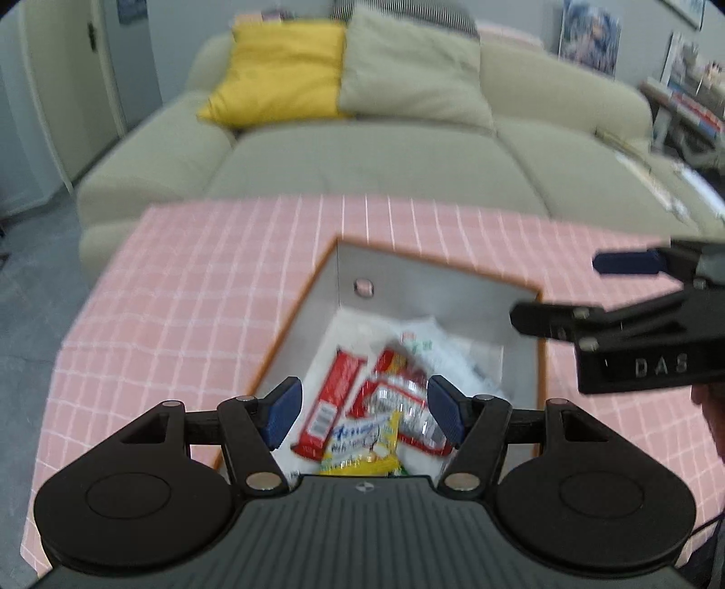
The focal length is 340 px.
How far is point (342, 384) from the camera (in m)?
0.334
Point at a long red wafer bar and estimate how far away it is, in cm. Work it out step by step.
Pixel: (335, 389)
Endpoints: (316, 399), (341, 410)
Apparent size = sqrt((341 - 316)**2 + (410 - 399)**2) = 27 px
True size ~ 2.7 cm
Depth = focal length * true size / apparent size = 340 * 2.7 / 27 = 34.0 cm
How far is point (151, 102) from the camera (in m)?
1.830
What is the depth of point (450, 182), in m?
0.619
